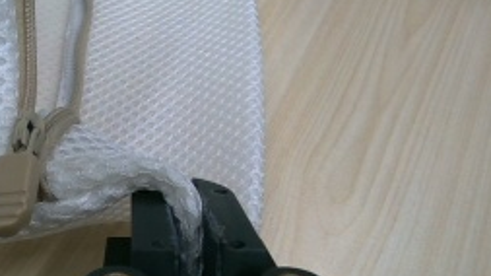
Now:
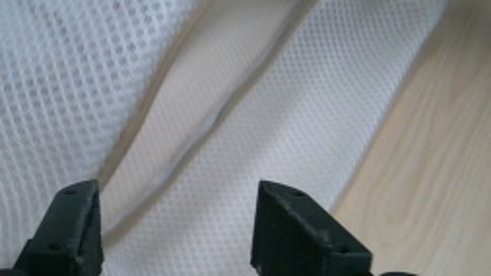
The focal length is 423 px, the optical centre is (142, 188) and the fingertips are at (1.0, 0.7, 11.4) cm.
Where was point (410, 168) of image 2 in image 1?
[357, 127]
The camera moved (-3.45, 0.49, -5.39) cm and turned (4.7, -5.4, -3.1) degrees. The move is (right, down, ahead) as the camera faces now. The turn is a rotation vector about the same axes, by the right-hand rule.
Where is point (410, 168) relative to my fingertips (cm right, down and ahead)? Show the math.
Same point in image 1: (357, 127)
Lens distortion: small
Without the rotation = (357, 127) rotated by (-4.7, 5.4, 3.1) degrees = (410, 173)
Parallax in y = 173 - 168 = 5 px, too small to triangulate
Depth ≈ 21.9 cm
Right of the camera = (x - centre x) × depth / focal length = (410 - 142) × 21.9 / 423 = 13.9 cm
Down from the camera = (y - centre y) × depth / focal length = (168 - 188) × 21.9 / 423 = -1.0 cm
From the fingertips = (right, down, depth) - fingertips = (13.9, -1.0, 21.9) - (1.0, 0.7, 11.4) = (12.9, -1.7, 10.5) cm
Between the fingers? no
